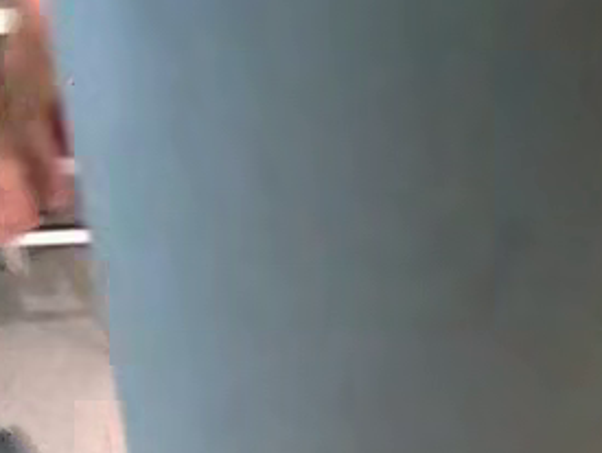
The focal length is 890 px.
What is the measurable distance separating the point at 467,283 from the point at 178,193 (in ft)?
0.055

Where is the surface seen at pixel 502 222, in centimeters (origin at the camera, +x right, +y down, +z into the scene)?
(1.0, 0.0, 4.3)

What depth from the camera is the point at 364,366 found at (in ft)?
0.157

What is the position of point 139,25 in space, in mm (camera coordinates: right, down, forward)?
(-8, -11, 48)

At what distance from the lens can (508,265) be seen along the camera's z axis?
4.4cm

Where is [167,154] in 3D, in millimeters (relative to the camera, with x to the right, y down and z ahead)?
(-7, -4, 50)

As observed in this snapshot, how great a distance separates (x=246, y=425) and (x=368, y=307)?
0.038 feet

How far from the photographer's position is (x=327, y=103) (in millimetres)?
44

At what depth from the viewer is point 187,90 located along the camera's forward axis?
0.157ft

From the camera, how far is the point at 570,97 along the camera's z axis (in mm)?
41

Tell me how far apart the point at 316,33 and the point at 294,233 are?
0.034 ft

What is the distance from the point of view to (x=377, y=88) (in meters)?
0.043

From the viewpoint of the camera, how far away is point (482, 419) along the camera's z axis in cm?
4.7

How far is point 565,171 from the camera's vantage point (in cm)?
4.2

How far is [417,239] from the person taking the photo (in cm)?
4.5
